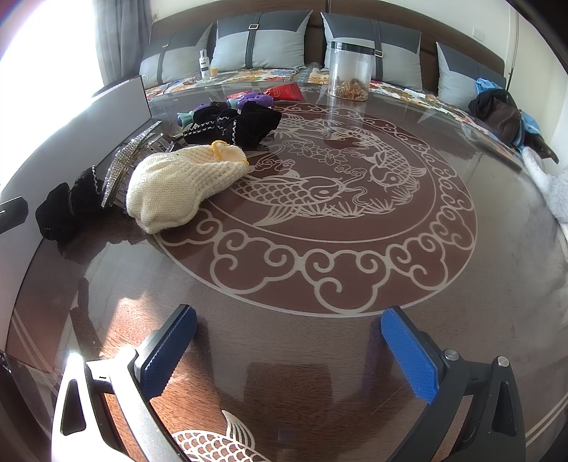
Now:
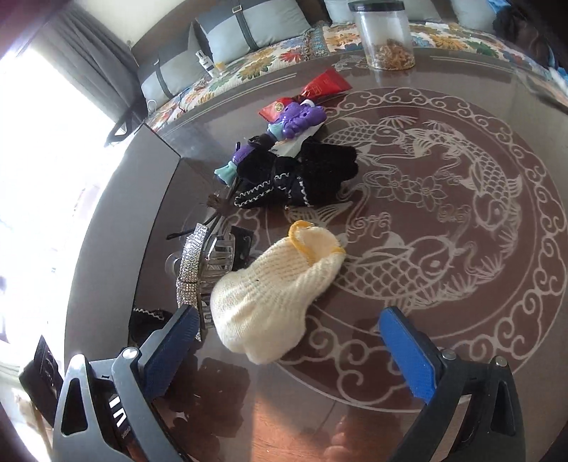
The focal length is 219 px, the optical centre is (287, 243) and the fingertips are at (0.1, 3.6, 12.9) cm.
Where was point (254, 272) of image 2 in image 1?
[177, 152]
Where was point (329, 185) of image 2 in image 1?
[255, 133]
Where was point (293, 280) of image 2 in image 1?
[202, 163]
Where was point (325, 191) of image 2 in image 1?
[250, 137]
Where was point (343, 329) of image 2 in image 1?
[230, 221]
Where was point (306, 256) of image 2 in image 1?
[218, 158]
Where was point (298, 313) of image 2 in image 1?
[196, 185]
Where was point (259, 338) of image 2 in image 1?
[160, 185]
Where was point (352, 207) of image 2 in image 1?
[266, 154]
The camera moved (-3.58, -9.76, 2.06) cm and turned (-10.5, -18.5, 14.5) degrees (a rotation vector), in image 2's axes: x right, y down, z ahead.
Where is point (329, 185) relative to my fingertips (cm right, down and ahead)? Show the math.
Match in image 1: (255, 133)
Lens distortion: too large to triangulate
Estimated depth ~ 15.2 cm
Right of the camera ~ 3.0 cm
Down from the camera ~ -4.2 cm
From the fingertips = (right, down, depth) - fingertips = (3.0, -4.2, 15.2) - (0.1, 3.6, 12.9) = (2.9, -7.8, 2.3) cm
Is that point where the fingertips would close? no
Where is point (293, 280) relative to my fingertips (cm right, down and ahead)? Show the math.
Match in image 1: (202, 163)
Lens distortion: large, but it mostly cancels out here
With the camera's turn undone = (202, 163) rotated by (10.5, 18.5, -14.5) degrees = (251, 139)
Parallax in y = 139 - 280 = -141 px
Pixels from centre = 139 - 243 = -104 px
Depth = (focal length * move down - pixels from centre * move ahead) / parallax = (219 * (-9.76) - (-104) * 2.06) / (-141) = (-2137.44 - (-214.24)) / (-141) = -1923.2 / (-141) = 13.6 cm
Right of the camera = (x - centre x) * depth / focal length = (293 - 287) * 13.6 / 219 = 0.4 cm
Down from the camera = (y - centre y) * depth / focal length = (280 - 243) * 13.6 / 219 = 2.3 cm
From the fingertips = (right, down, depth) - fingertips = (0.4, 2.3, 13.6) - (0.1, 3.6, 12.9) = (0.3, -1.3, 0.7) cm
Is that point where the fingertips would close? maybe
